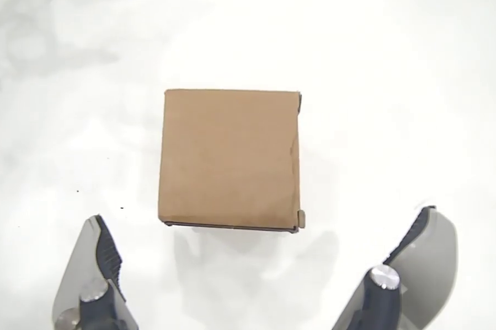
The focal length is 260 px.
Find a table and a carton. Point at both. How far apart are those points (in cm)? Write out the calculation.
Table: pixel (403, 84), depth ≈ 24.1 cm
Carton: pixel (230, 159), depth ≈ 15.6 cm
Gap across the image ≈ 18.2 cm
Depth gap = 24.1 - 15.6 = 8.5 cm
Distance = √(gap across the image² + depth gap²) = √(18.2² + 8.5²) = 20.1 cm
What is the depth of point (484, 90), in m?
0.240
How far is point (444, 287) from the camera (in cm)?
7.6
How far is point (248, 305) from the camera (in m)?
0.231
